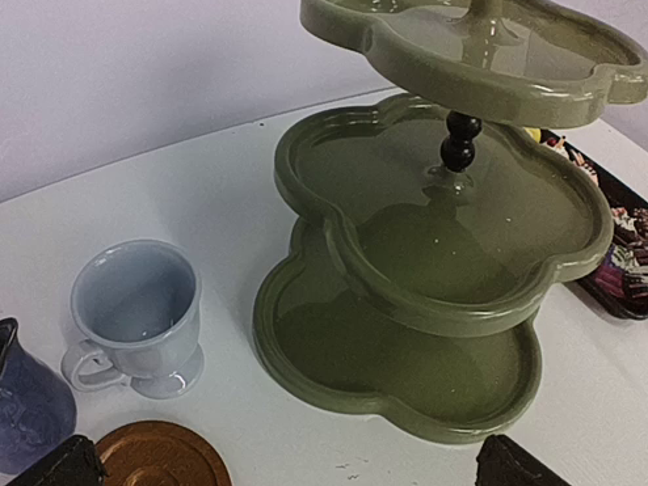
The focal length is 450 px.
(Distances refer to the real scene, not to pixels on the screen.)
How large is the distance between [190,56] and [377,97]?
30.4 cm

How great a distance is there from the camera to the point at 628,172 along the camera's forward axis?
615 millimetres

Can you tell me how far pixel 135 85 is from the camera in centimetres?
48.0

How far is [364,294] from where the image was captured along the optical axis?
0.766ft

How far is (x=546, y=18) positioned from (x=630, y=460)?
0.357 meters

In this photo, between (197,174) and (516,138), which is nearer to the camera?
(516,138)

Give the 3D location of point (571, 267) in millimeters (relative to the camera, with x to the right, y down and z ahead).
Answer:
(150, 15, 243)

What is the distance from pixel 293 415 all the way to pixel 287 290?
11.4cm

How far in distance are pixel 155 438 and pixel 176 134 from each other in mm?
406

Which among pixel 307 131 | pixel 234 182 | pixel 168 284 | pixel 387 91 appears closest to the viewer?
pixel 168 284

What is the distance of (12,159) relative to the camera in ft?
1.426

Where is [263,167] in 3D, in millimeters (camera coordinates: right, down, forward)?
(-72, -90, 522)

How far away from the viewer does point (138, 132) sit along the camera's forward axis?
524mm

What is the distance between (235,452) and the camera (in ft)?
0.942

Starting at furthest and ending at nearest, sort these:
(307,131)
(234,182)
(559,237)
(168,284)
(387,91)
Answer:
1. (387,91)
2. (234,182)
3. (307,131)
4. (168,284)
5. (559,237)

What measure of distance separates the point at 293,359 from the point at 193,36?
0.392 metres

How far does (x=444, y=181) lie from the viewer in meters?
0.302

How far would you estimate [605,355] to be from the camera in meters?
0.368

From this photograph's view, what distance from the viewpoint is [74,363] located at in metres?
0.232

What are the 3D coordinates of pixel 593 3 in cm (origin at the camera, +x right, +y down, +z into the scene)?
(54.5, -47.0, 69.2)

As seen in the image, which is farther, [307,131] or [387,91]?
[387,91]

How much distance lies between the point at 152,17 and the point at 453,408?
19.48 inches

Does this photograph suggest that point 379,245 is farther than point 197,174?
No
